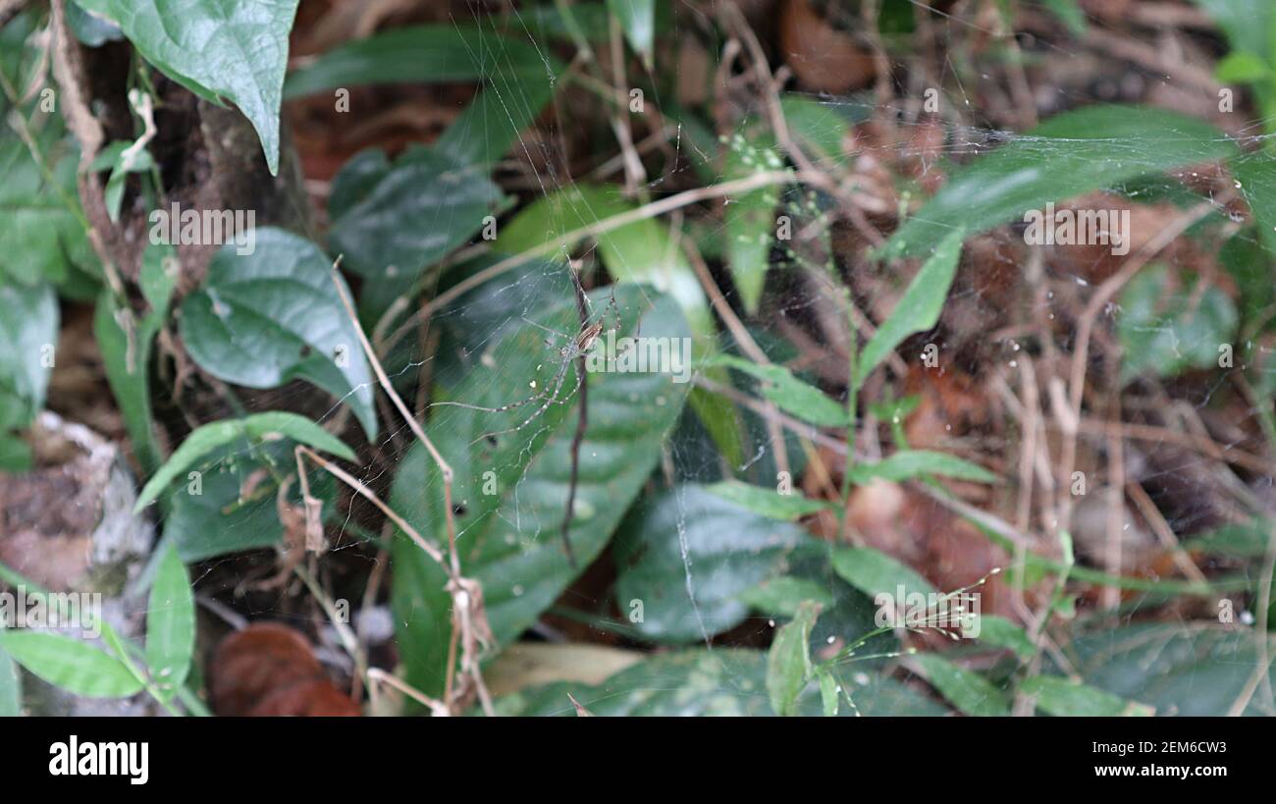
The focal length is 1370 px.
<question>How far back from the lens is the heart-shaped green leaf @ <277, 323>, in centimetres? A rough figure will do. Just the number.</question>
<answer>34</answer>
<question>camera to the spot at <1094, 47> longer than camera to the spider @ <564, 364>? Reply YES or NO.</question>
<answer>YES</answer>
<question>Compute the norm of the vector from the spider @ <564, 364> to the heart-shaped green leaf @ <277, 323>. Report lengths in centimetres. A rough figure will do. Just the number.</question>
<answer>8</answer>
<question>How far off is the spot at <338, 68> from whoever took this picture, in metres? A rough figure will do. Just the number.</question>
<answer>0.43</answer>
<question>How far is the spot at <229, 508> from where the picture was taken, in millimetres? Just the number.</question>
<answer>336</answer>
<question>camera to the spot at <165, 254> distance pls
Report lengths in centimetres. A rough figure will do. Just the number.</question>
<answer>35</answer>
